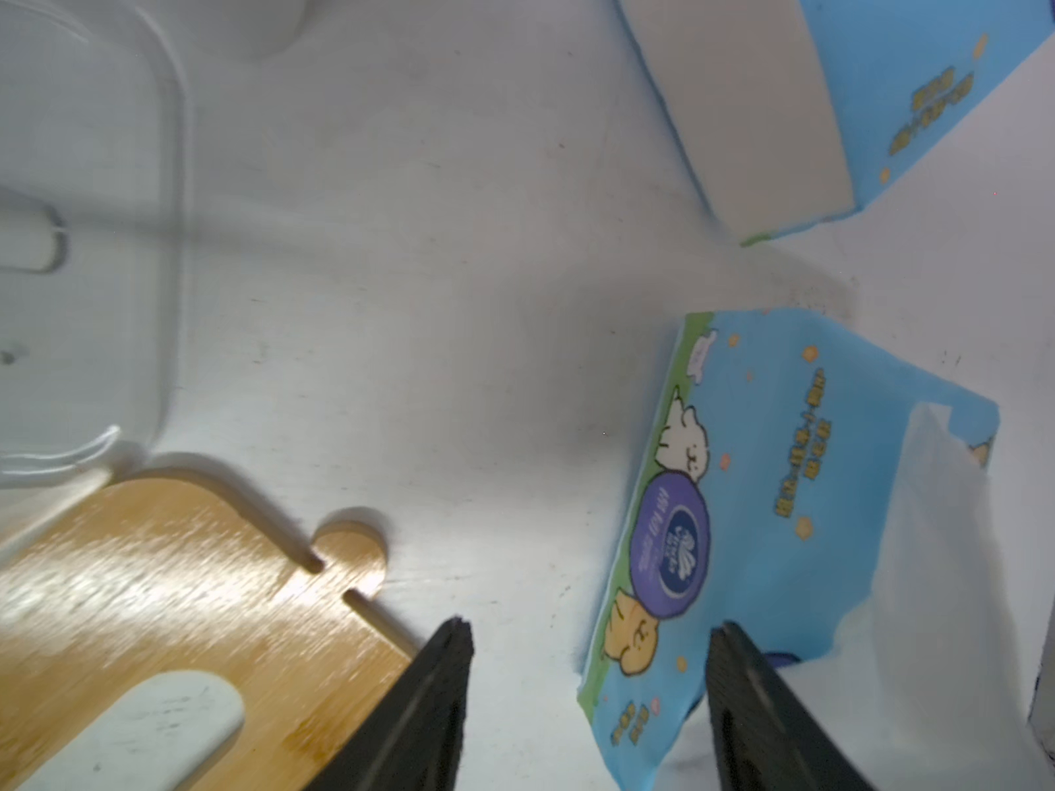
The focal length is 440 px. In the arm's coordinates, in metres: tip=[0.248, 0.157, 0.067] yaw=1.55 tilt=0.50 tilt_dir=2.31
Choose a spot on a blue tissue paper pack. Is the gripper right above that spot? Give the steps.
Blue tissue paper pack: pixel (767, 480)
Where the gripper would land: (516, 525)
Gap right in the picture ≈ 0.050 m
Gap up in the picture ≈ 0.027 m
Picture right, in the arm's axes = (cos(yaw), sin(yaw)) = (cos(1.55), sin(1.55)) = (0.021, 1.000)
Picture up, in the arm's axes = (-sin(yaw), cos(yaw)) = (-1.000, 0.021)
Move = gap right * picture right + gap up * picture up = 0.050 * (0.021, 1.000) + 0.027 * (-1.000, 0.021) = (-0.026, 0.051) m
Target = tip + move = (0.248, 0.157) + (-0.026, 0.051) = (0.222, 0.208) m
Distance to move = sqrt((-0.026)^2 + 0.051^2) = 0.057 m
Lined up (within 0.02 m)? 0.057 >= 0.02, so no
